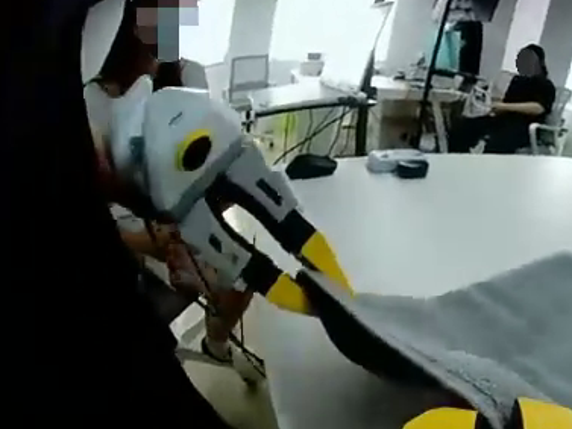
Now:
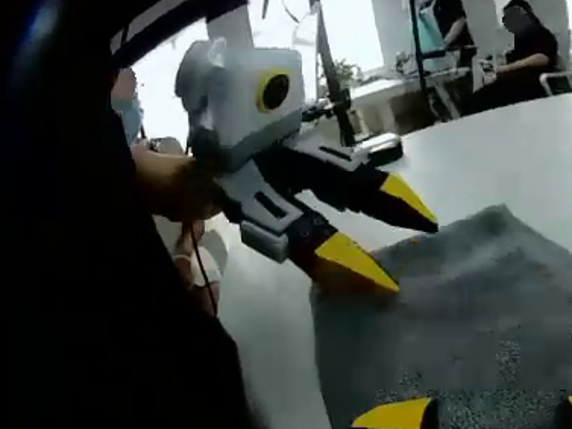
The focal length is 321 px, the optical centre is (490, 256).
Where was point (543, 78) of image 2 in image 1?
[533, 127]
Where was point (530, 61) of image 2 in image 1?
[525, 107]
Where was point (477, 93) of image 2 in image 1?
[464, 118]
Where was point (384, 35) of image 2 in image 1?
[399, 29]
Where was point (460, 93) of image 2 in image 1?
[451, 115]
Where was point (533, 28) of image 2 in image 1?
[540, 77]
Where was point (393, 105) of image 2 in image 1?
[386, 106]
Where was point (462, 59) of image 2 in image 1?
[463, 84]
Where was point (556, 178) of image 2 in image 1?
[552, 236]
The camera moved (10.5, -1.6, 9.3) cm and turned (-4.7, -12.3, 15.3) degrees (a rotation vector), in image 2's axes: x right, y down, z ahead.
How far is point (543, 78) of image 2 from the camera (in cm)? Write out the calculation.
Same point in image 1: (533, 127)
Lens distortion: too large to triangulate
Estimated depth ≈ 179.7 cm
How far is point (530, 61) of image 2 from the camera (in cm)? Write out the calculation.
Same point in image 1: (525, 107)
Lens distortion: too large to triangulate
Estimated depth ≈ 182.6 cm
